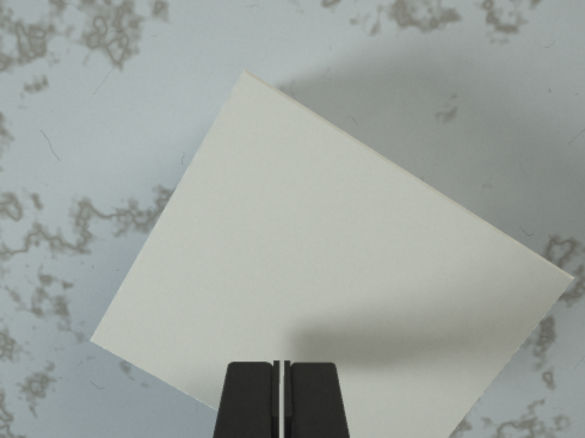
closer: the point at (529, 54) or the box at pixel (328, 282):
The box at pixel (328, 282)
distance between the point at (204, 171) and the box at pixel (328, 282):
43 millimeters
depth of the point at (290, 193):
112 millimeters
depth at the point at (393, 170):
111 millimeters
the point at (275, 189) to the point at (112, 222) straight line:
96 millimeters
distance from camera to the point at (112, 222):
179 millimeters
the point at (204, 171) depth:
111 millimeters
